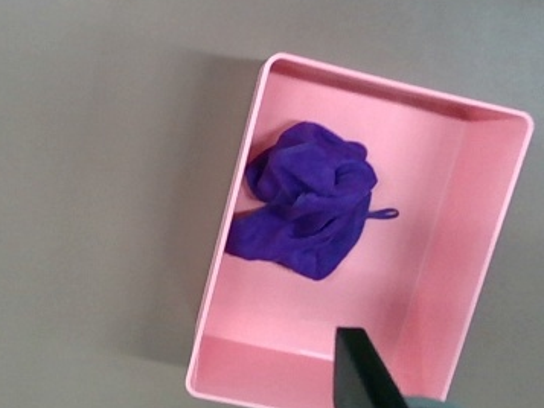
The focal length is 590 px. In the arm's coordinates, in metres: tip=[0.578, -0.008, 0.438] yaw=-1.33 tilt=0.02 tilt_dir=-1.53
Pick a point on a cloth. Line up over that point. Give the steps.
Cloth: at (316, 180)
Going straight down, the gripper lands at: (184, 132)
Offset right in the image ~ 0.123 m
Offset up in the image ~ -0.039 m
Image right, in the arm's axes = (cos(yaw), sin(yaw)) = (cos(-1.33), sin(-1.33)) = (0.238, -0.971)
Image up, in the arm's axes = (-sin(yaw), cos(yaw)) = (0.971, 0.238)
Move = offset right * image right + offset up * image up = 0.123 * (0.238, -0.971) + (-0.039) * (0.971, 0.238) = (-0.009, -0.129) m
Goal = tip + move = (0.578, -0.008) + (-0.009, -0.129) = (0.569, -0.137) m
Length of the move = sqrt((-0.009)**2 + (-0.129)**2) = 0.129 m
Lined up before the move (within 0.02 m)? 0.129 >= 0.02, so no
